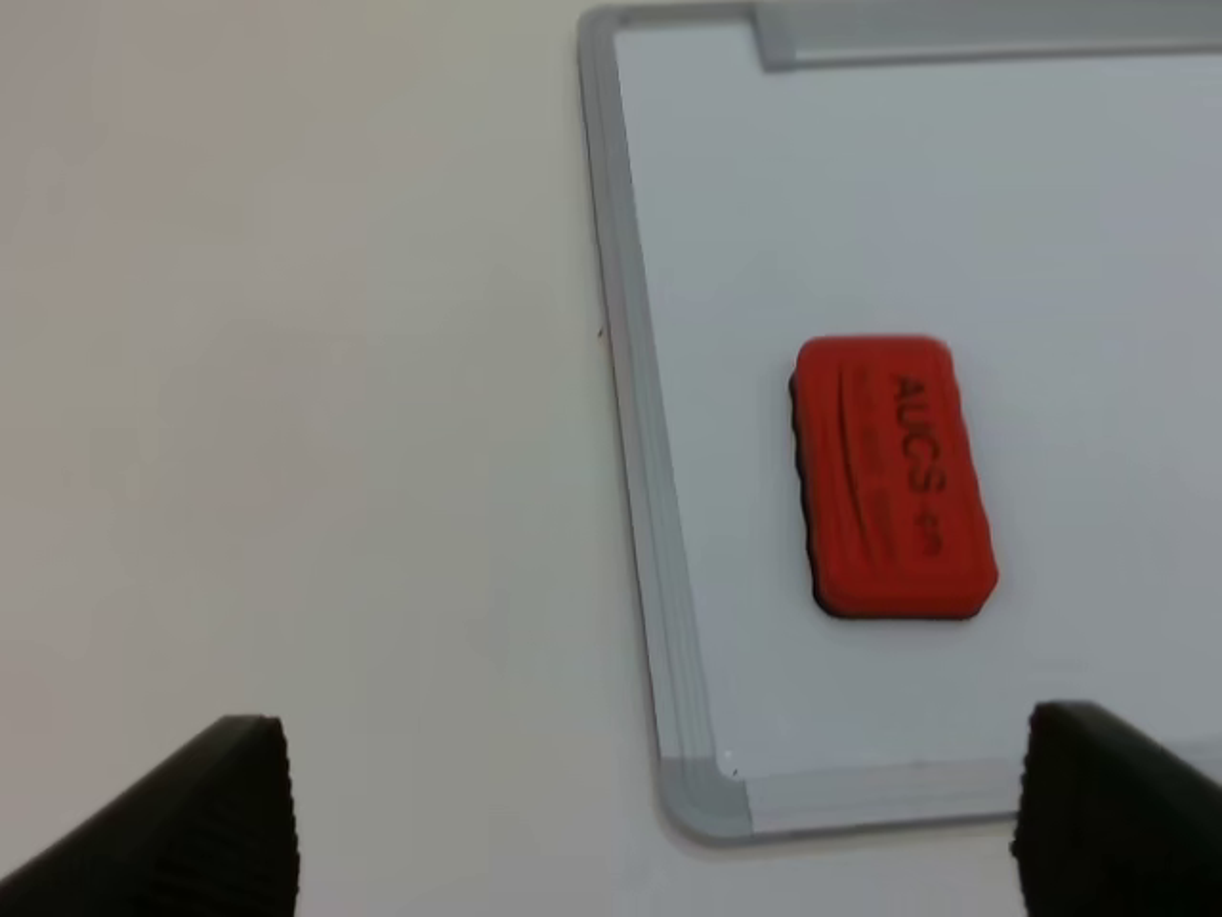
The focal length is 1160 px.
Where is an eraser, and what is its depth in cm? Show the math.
Location: (898, 524)
Edges: (802, 489), (973, 468)
Size in pixels = √((973 - 802)² + (489 - 468)²) = 172 px
Physical size ≈ 5.9 cm
Depth = focal length · physical size / size in pixels = 1160 · 5.9 / 172 = 39.8 cm
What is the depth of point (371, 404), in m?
0.43
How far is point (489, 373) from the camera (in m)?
0.45
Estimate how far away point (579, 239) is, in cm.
48.6
